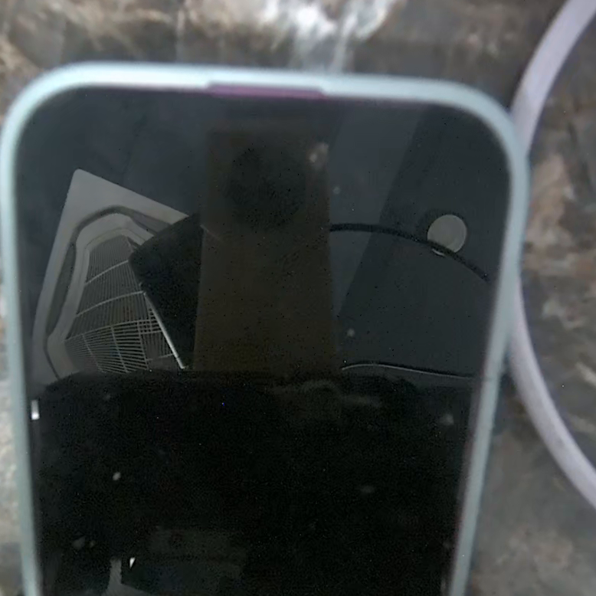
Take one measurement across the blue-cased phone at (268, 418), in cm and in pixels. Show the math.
Physical size: about 7.5 cm
Opposite edges: (14, 418), (492, 419)
Size in the image = sqrt((492 - 14)^2 + (419 - 418)^2) = 478 px
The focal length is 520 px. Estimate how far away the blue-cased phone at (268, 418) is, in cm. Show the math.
Distance = focal length * physical size / size in the image = 520 * 7.5 / 478 = 8.2 cm
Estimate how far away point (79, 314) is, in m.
0.081
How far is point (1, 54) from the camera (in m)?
0.079
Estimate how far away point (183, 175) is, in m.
0.078
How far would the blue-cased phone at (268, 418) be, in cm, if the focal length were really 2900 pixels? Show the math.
Distance = focal length * physical size / size in the image = 2900 * 7.5 / 478 = 45.5 cm
